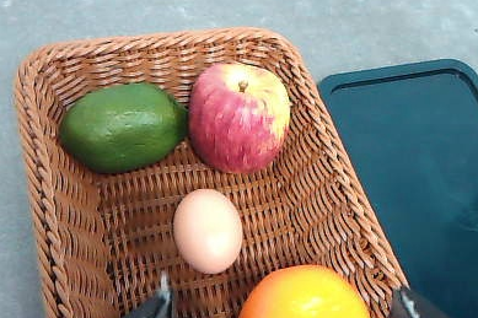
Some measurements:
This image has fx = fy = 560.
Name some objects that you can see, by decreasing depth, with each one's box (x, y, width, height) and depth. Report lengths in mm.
- red apple: [189, 63, 101, 110]; 359 mm
- green avocado: [59, 82, 128, 91]; 359 mm
- brown egg: [173, 189, 69, 85]; 345 mm

